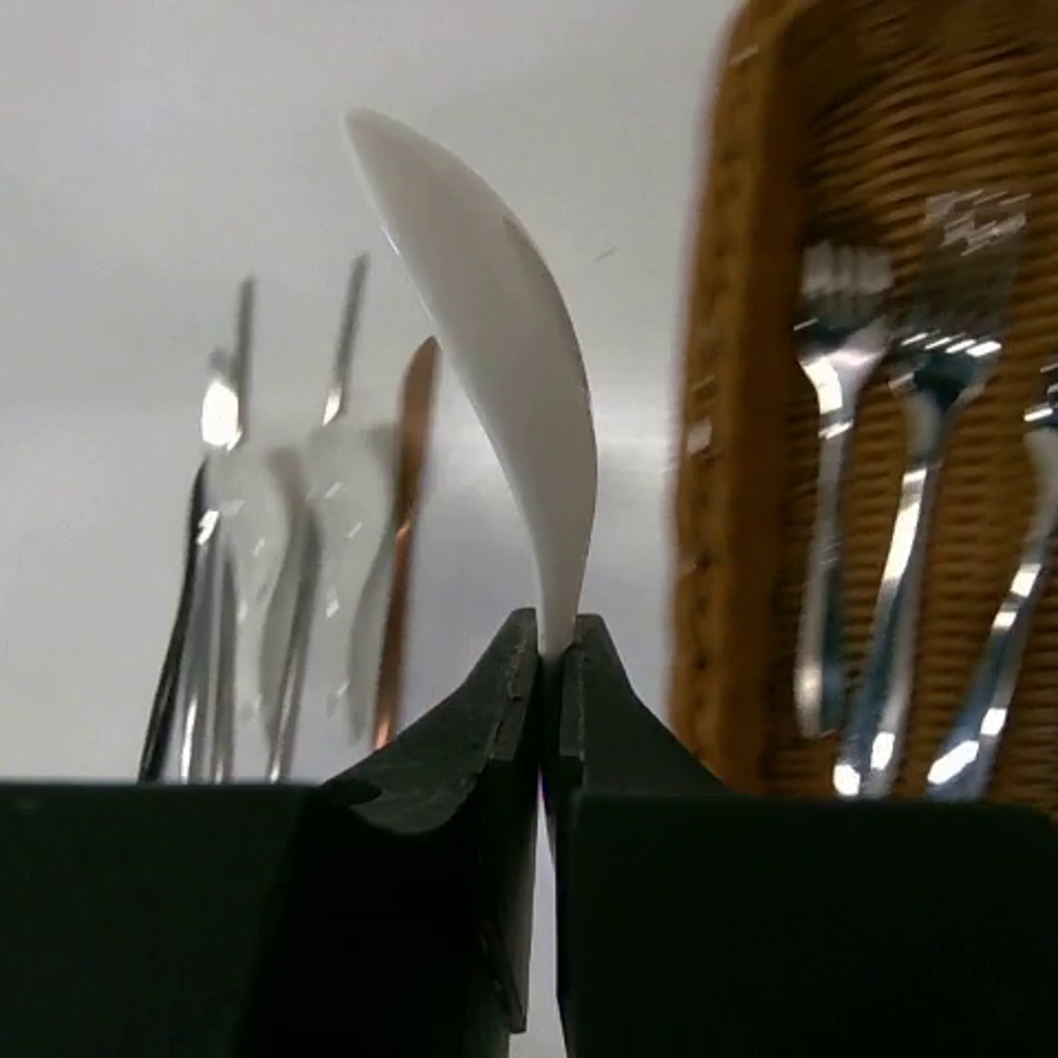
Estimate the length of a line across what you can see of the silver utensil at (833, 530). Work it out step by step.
Real size ≈ 15.1 cm
Endpoints: (826, 731), (844, 246)
Size in pixels = sqrt((844 - 826)^2 + (731 - 246)^2) = 485 px
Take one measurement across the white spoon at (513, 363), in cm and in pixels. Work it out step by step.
Real size ≈ 1.8 cm
Endpoints: (462, 382), (576, 340)
Size in pixels = sqrt((576 - 462)^2 + (382 - 340)^2) = 121 px
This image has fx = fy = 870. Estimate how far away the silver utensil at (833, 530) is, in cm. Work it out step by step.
Depth = focal length * real size / size in pixels = 870 * 15.1 / 485 = 27.1 cm
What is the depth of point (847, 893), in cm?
3.1
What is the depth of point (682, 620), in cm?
24.1
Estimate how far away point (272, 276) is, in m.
0.37
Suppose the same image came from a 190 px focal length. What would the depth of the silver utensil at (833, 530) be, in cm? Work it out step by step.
Depth = focal length * real size / size in pixels = 190 * 15.1 / 485 = 5.9 cm
